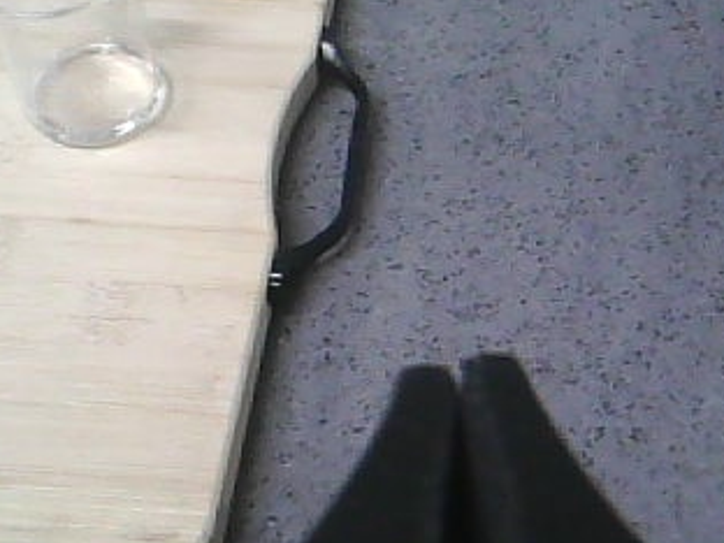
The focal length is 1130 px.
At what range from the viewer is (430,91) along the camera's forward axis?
16.03 inches

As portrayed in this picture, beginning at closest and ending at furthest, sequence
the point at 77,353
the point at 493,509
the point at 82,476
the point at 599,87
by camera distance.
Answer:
1. the point at 493,509
2. the point at 82,476
3. the point at 77,353
4. the point at 599,87

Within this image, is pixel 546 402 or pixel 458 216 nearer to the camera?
pixel 546 402

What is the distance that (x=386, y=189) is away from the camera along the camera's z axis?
382 millimetres

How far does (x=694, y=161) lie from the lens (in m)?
0.383

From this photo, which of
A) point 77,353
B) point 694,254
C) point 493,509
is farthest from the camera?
point 694,254

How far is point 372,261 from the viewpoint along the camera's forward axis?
366mm

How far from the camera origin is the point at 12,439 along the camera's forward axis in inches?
12.49

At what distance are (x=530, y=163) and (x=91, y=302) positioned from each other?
14.9 centimetres

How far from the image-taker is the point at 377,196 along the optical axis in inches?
15.03

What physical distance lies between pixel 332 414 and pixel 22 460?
83 mm

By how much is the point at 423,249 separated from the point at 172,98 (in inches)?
3.93

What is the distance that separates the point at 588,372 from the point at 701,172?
0.090m

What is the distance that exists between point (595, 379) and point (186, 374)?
117 millimetres

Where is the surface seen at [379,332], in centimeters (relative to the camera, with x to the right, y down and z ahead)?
(0.5, 1.8, 35.0)

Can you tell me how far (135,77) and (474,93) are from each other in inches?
4.64

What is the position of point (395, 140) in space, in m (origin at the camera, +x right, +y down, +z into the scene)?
(0.012, -0.046, 0.395)

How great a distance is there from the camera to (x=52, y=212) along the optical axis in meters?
0.362

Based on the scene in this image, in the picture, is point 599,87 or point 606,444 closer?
point 606,444

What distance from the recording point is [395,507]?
0.088 m

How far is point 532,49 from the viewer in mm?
418

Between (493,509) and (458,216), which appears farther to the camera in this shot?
(458,216)

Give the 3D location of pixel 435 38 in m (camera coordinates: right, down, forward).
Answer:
(0.027, -0.088, 0.423)
